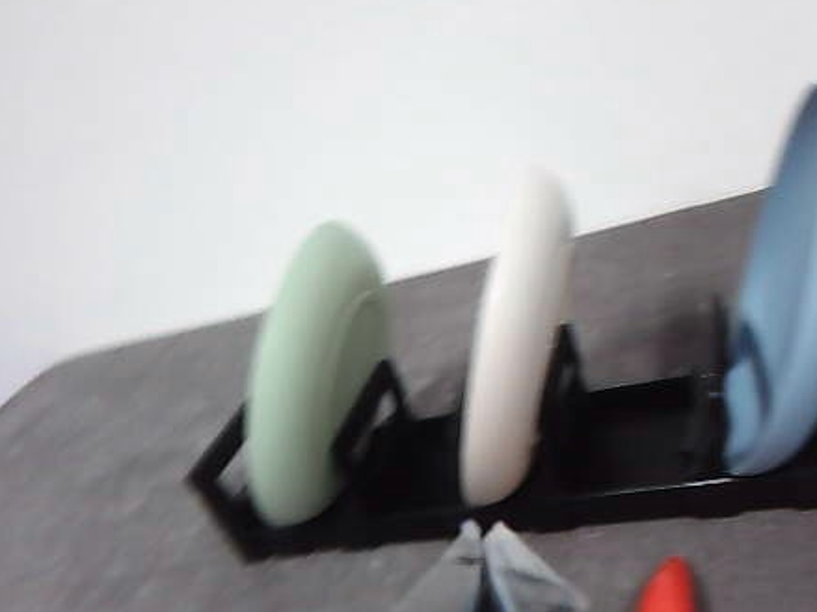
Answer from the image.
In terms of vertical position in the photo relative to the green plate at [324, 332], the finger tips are further down.
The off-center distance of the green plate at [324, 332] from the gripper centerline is 3 in left.
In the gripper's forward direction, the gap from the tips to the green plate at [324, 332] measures 13 in.
